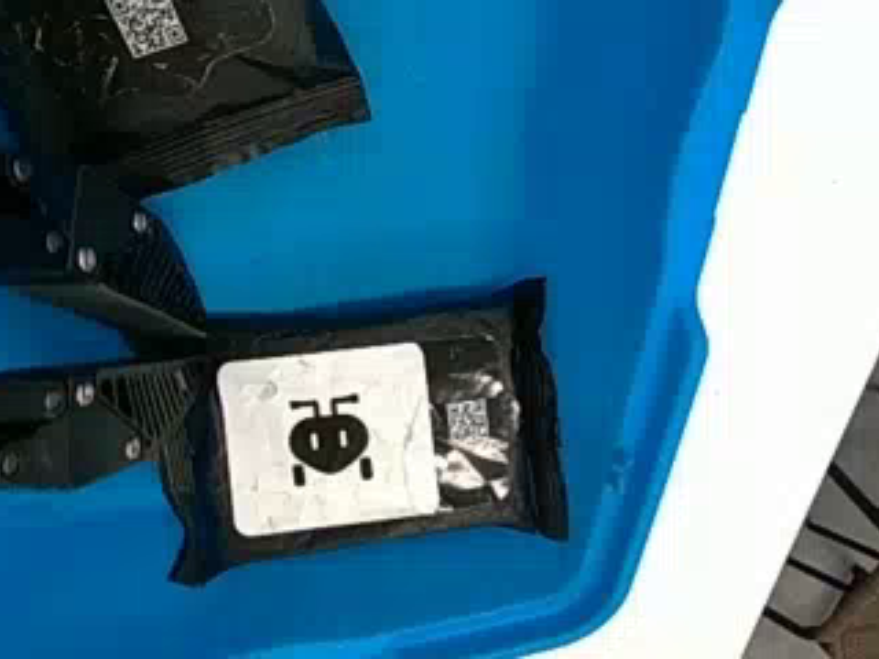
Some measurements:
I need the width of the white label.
2.5 inches
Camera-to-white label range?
Roughly 7.4 inches.
